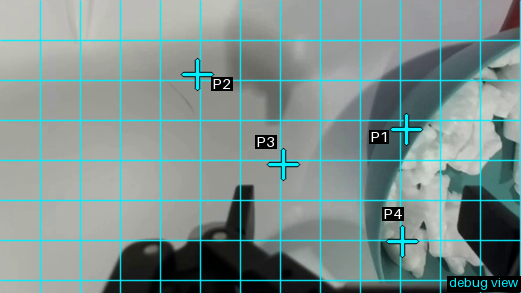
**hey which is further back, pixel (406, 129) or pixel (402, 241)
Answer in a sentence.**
Between pixel (402, 241) and pixel (406, 129), the one that lies farther from the camera is pixel (402, 241).

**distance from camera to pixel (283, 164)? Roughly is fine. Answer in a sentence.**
Seen from the camera, pixel (283, 164) lies at a depth of 21 centimetres.

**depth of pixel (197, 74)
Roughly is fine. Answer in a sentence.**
The image puts pixel (197, 74) at a depth of 18 centimetres.

